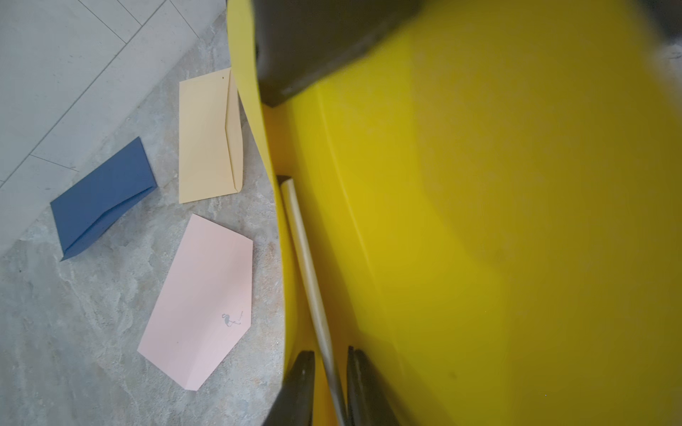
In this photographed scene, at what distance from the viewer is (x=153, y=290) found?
0.38 metres

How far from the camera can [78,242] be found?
16.29 inches

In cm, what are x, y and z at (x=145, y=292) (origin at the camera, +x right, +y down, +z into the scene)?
(-29.4, 10.1, 37.8)

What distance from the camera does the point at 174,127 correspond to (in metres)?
0.42

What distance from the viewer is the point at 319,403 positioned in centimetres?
7.9

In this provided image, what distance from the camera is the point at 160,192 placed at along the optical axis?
1.315 ft

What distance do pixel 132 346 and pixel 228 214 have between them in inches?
9.47

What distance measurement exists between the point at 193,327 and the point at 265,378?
0.13m

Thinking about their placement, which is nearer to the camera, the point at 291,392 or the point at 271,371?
the point at 291,392

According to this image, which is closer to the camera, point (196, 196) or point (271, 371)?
point (271, 371)

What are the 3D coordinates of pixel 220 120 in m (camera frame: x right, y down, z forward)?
(-0.186, -0.162, 0.398)

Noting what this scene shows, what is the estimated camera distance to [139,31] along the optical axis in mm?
392

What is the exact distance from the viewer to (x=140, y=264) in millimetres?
387

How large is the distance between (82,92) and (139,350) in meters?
0.42

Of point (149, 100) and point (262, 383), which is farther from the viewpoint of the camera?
point (149, 100)

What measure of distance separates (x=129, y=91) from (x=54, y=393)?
19.55 inches

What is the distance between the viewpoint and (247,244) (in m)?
0.36

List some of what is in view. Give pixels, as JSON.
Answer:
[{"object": "cream letter paper", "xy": [306, 258]}]
